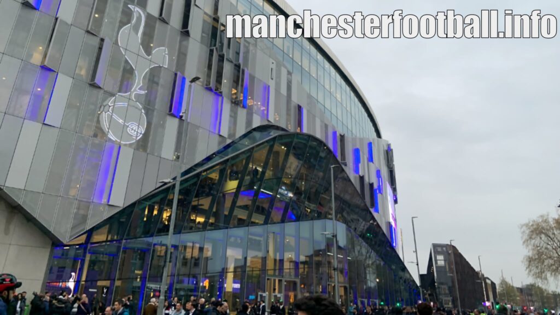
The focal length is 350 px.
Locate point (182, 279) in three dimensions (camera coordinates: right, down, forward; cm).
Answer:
(-650, 814, 2355)

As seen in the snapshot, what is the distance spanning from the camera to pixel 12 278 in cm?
1237

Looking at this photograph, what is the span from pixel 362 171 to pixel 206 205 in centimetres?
2795

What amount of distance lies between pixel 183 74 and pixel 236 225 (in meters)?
12.1

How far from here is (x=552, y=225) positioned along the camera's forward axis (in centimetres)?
4506

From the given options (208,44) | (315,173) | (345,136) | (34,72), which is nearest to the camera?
(34,72)

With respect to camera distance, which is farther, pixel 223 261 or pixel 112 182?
pixel 223 261

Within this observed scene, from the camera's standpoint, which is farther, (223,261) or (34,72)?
(223,261)

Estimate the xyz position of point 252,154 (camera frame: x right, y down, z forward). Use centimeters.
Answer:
(-213, -24, 2778)

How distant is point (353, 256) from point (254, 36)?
77.4 ft

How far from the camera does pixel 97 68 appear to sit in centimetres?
2003

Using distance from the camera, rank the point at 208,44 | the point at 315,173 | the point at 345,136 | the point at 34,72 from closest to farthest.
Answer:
the point at 34,72, the point at 208,44, the point at 315,173, the point at 345,136

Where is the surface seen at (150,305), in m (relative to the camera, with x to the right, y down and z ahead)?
(-2.85, 3.26, 7.79)

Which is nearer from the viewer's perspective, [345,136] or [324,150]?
[324,150]

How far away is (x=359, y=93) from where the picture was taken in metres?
57.5

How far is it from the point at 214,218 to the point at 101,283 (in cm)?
858

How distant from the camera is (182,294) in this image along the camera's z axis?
23.2 meters

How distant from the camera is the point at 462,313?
37.6 metres

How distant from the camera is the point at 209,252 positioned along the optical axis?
25.6 metres

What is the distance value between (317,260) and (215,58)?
1922 cm

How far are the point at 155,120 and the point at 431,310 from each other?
19862 mm

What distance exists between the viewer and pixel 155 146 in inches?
859

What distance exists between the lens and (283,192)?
101ft
